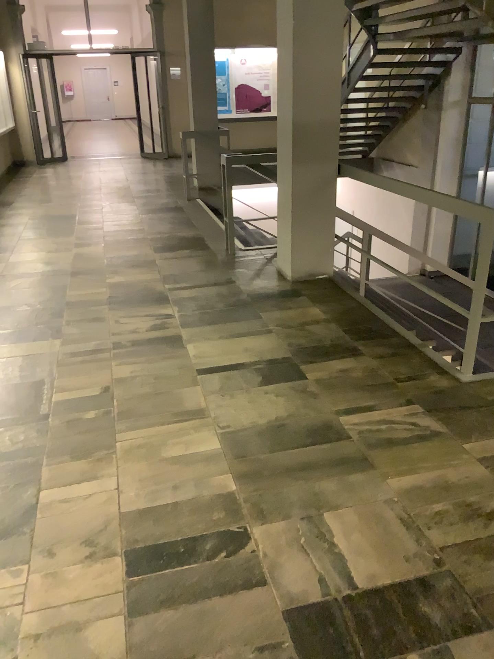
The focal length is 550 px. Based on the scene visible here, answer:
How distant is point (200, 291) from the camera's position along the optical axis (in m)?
4.28

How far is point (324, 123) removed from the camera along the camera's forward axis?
4.05 m

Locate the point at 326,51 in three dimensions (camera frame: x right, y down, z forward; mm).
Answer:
(569, -1973, 3871)

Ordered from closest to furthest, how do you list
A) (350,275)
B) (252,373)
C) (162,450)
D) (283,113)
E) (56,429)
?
(162,450)
(56,429)
(252,373)
(283,113)
(350,275)

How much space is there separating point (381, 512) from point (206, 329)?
1.88 metres

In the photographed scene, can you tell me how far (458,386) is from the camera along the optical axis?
2.86m

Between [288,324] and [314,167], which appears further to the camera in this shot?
[314,167]

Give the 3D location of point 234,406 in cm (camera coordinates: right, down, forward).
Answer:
(-6, 39, 274)

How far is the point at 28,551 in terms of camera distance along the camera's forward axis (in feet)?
6.24

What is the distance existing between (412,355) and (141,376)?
155 cm

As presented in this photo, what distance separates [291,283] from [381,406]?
6.19 ft

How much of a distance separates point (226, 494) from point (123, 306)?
7.18 ft

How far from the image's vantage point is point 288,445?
2.43m

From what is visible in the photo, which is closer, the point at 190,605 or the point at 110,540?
the point at 190,605

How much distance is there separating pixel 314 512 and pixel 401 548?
0.33 m

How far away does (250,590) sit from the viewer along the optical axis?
1.73m

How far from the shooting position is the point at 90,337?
352cm

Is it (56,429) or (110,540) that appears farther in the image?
(56,429)

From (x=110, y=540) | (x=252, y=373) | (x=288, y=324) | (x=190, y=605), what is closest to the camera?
(x=190, y=605)

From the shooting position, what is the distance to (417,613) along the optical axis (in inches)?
64.6

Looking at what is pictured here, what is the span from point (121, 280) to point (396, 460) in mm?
2932

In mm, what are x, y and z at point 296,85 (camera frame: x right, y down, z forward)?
(349, -1734, 3869)

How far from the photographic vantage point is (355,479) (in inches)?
86.9
